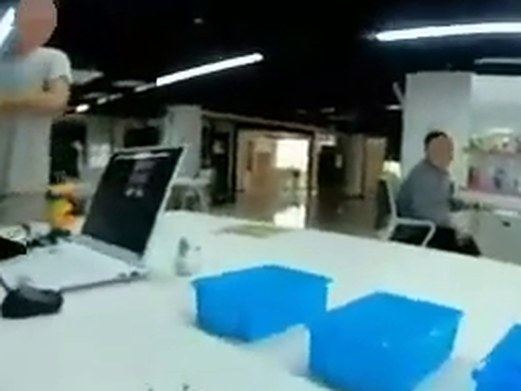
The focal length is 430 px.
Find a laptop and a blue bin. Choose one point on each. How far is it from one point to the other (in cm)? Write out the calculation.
Laptop: pixel (108, 249), depth ≈ 83.1 cm
Blue bin: pixel (249, 304), depth ≈ 49.5 cm
Gap across the image ≈ 34.0 cm
Depth gap = 83.1 − 49.5 = 33.6 cm
Total distance = √(gap across the image² + depth gap²) = √(34.0² + 33.6²) = 47.8 cm
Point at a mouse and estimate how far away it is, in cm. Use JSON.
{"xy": [23, 304], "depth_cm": 50.8}
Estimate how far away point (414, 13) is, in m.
3.39
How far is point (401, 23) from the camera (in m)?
3.67
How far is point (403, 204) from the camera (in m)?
3.01
